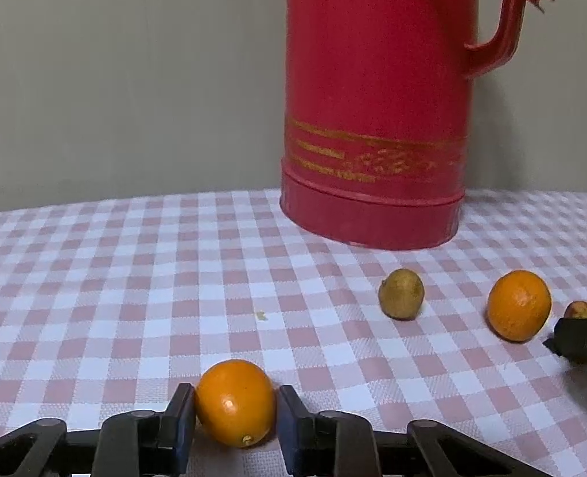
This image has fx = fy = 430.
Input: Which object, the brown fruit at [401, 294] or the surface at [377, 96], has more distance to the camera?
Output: the surface at [377, 96]
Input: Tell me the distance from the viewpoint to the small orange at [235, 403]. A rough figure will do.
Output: 13 cm
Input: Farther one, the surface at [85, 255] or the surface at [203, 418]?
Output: the surface at [85, 255]
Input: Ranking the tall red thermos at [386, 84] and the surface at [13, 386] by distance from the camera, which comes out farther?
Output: the tall red thermos at [386, 84]
